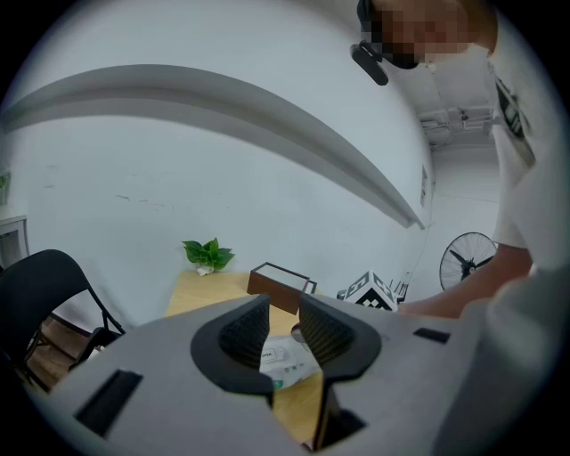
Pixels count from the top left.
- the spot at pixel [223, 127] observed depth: 0.47 metres.
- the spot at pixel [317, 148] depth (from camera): 0.69 metres.
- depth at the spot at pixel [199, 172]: 0.48 metres.
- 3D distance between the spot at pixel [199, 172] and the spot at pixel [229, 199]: 0.17 metres.
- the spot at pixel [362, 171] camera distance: 0.84 metres.
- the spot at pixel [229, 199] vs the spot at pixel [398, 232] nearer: The spot at pixel [229, 199].
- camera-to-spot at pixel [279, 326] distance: 0.35 metres.
